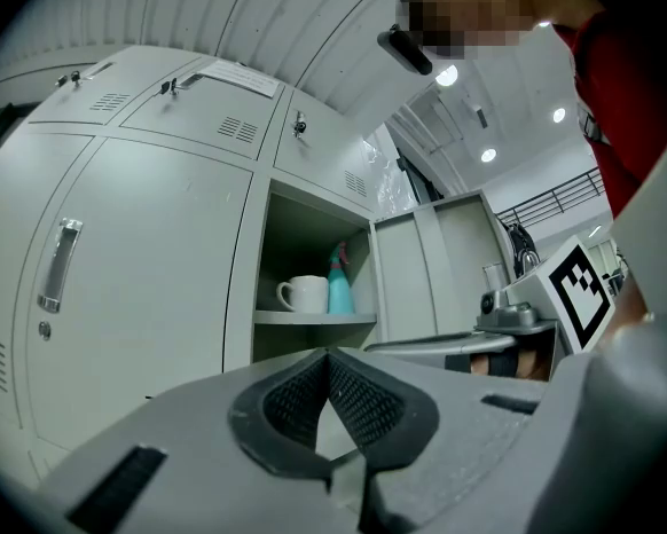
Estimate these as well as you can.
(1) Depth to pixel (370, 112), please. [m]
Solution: 1.143 meters, roughly.
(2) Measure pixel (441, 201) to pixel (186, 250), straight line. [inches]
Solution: I get 17.7 inches.
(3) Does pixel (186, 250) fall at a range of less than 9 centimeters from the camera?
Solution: Nope
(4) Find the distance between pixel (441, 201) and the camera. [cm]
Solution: Around 32.4 centimeters.
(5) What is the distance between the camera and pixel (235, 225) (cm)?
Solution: It's 20.6 centimeters away.
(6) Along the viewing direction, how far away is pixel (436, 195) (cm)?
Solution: About 430.7 centimeters.
